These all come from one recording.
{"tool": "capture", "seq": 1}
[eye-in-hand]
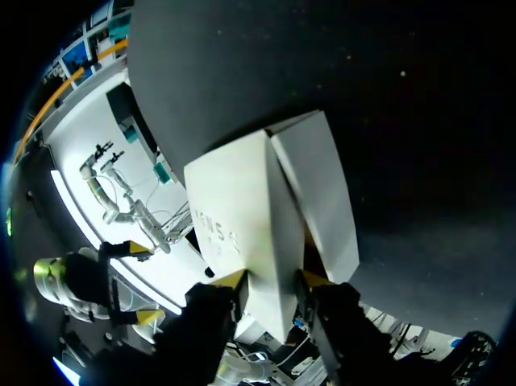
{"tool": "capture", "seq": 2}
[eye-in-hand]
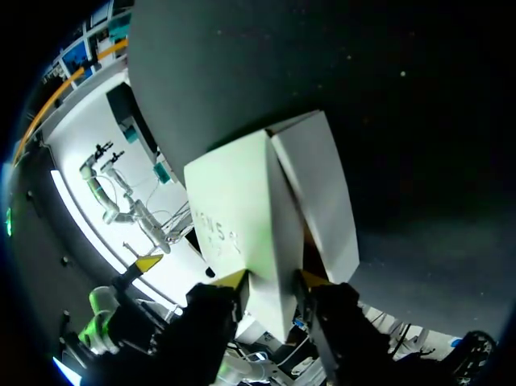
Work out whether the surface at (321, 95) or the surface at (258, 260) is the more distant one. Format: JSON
{"estimate": "surface at (258, 260)"}

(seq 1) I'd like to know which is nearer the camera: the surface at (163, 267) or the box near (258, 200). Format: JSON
{"estimate": "box near (258, 200)"}

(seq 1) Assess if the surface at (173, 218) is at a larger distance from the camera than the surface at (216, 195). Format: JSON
{"estimate": true}

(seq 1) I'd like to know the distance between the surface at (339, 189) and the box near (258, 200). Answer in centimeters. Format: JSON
{"estimate_cm": 4.8}

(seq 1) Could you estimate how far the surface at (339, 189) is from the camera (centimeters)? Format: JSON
{"estimate_cm": 9.4}

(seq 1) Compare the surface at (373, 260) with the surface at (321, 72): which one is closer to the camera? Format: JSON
{"estimate": "surface at (321, 72)"}

